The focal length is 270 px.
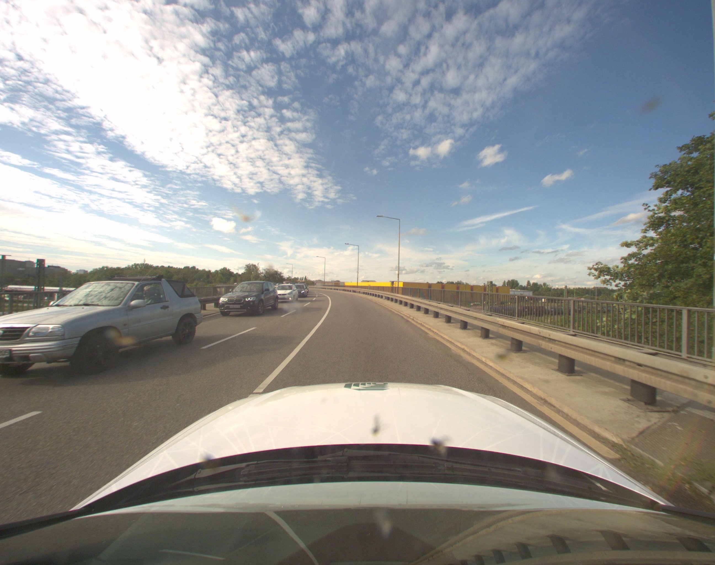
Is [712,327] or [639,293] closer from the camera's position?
[712,327]

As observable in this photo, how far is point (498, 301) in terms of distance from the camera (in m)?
11.1

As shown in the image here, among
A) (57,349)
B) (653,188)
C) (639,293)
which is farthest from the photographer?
(639,293)

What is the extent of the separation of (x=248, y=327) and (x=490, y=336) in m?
7.69

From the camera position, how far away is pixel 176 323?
21.2 ft

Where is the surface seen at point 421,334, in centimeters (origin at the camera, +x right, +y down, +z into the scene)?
(171, 153, 777)

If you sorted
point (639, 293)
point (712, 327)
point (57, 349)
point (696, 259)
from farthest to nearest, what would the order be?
1. point (639, 293)
2. point (696, 259)
3. point (712, 327)
4. point (57, 349)

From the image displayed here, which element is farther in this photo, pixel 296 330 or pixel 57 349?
pixel 296 330

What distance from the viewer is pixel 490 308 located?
11788mm

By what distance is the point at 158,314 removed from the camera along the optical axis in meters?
5.95

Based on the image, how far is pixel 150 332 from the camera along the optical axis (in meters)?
5.77

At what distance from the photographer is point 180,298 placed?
6.78 m

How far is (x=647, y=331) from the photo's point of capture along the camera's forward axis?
5848 mm

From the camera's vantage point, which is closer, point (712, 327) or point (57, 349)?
point (57, 349)

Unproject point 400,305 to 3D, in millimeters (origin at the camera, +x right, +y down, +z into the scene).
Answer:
(2337, 1489, 16575)

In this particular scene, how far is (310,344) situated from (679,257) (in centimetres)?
923

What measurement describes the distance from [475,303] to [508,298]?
2.69 m

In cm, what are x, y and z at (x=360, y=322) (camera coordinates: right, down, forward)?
(-6, 155, 1004)

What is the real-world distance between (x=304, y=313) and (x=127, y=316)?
8416 mm

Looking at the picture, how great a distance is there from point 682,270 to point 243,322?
13.5 metres

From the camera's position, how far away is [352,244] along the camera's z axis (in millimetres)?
50057

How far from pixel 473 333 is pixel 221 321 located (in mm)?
9934

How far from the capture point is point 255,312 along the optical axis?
507 inches
